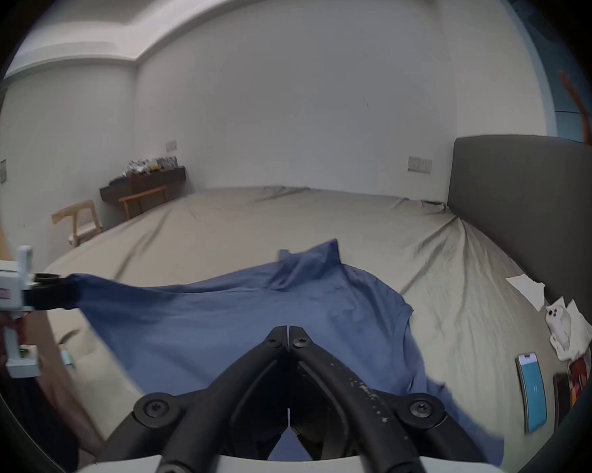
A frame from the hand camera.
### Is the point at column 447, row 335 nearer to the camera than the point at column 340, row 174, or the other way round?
point at column 447, row 335

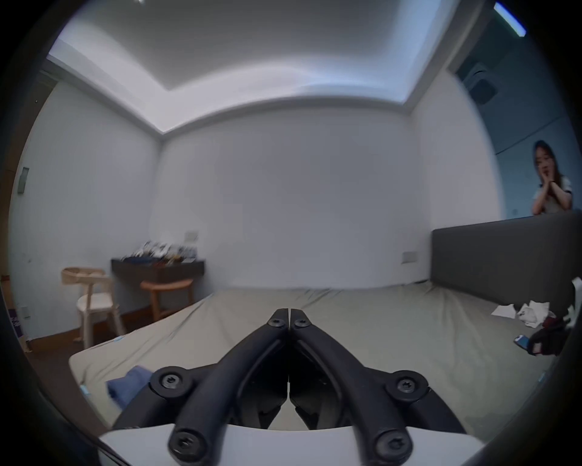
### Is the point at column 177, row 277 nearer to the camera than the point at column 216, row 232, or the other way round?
point at column 177, row 277

